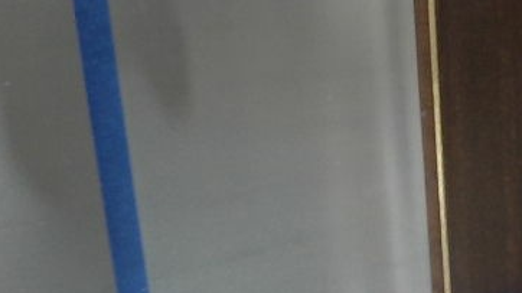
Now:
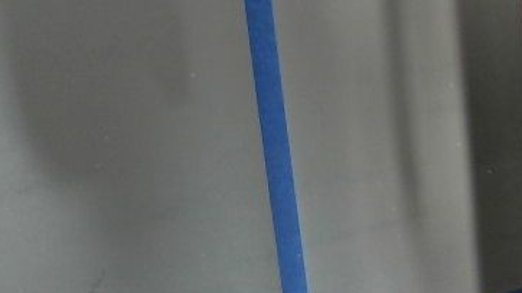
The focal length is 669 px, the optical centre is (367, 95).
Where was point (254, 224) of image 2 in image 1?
[87, 255]
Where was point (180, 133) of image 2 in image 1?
out of view
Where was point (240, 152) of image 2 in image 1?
[68, 172]
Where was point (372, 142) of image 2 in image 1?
[233, 161]
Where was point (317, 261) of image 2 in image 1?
out of view
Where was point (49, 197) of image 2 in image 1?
out of view
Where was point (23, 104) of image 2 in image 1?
out of view
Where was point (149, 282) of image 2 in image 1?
out of view
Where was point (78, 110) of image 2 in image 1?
out of view
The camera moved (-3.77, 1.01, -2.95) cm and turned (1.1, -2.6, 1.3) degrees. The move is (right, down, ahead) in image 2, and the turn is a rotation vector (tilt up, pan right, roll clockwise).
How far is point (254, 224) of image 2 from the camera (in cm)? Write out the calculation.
In image 1: (87, 255)
Lens distortion: small
Corrected for the turn = (87, 255) rotated by (-1.1, 2.6, -1.3) degrees = (125, 272)
Parallax in x = 125 - 254 = -129 px
Pixels from centre = 125 - 367 = -242 px
Depth = (focal length * move right - pixels from centre * move ahead) / parallax = (669 * (-3.77) - (-242) * (-2.95)) / (-129) = (-2522.13 - 713.9) / (-129) = -3236.03 / (-129) = 25.1 cm
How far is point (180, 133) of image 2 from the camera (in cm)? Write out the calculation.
In image 1: out of view, so can't triangulate
Estimated depth: about 23.7 cm
